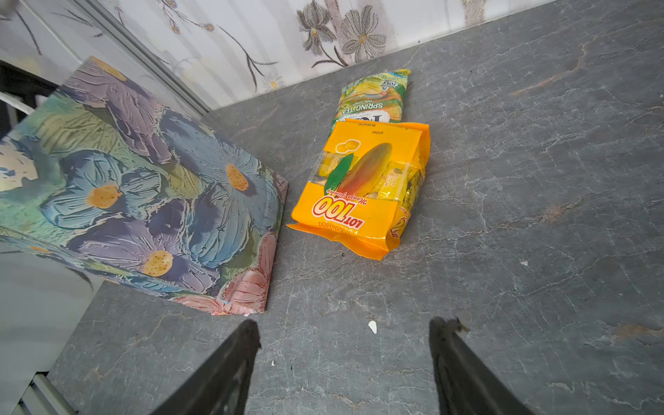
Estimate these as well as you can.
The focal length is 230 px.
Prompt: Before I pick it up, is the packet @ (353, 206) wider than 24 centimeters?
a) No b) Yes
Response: a

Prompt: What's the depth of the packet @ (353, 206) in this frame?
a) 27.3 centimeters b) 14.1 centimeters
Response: a

